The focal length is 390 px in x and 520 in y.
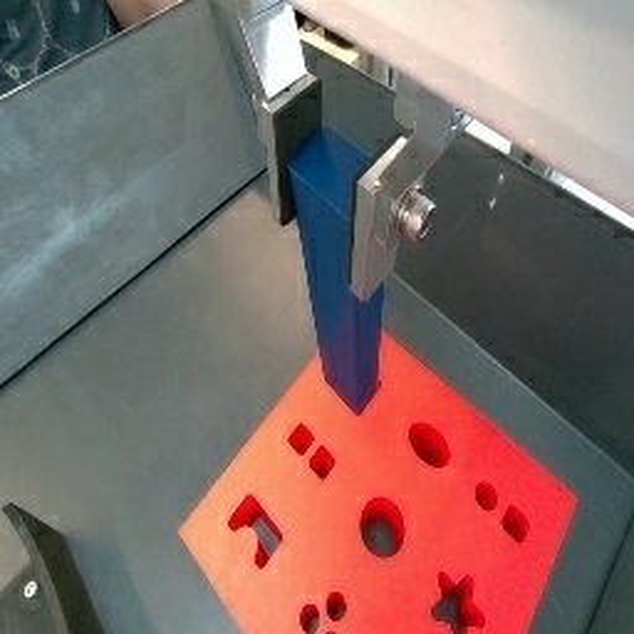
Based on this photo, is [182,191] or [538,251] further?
[182,191]

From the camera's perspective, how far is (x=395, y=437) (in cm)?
33.8

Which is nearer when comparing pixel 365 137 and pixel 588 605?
pixel 588 605

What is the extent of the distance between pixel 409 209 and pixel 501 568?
26.9 cm

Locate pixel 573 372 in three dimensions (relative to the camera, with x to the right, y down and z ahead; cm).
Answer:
(24.9, 4.0, 36.2)

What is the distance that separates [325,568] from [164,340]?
10.89 inches

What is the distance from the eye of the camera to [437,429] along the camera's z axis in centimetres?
33.9

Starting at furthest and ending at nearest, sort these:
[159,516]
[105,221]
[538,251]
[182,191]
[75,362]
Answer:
[182,191] > [105,221] > [75,362] > [159,516] > [538,251]

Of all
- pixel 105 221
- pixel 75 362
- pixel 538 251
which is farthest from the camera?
pixel 105 221

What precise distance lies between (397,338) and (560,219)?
0.18 meters

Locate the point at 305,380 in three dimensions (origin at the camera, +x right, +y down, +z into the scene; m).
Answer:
(-0.004, 0.045, 0.369)

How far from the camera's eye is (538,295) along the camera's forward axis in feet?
1.18

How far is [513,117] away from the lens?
0.07m

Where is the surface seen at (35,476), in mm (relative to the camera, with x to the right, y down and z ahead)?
(-279, 122, 390)

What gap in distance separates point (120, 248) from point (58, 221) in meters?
0.07

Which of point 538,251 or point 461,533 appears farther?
point 538,251

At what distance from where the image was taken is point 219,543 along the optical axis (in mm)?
305

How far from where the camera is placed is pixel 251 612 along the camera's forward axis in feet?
0.93

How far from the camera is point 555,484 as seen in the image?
312mm

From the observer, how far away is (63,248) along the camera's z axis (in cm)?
46.9

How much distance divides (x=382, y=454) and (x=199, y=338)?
24.1cm

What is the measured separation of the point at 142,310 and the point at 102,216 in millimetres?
106

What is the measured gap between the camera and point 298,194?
0.461ft
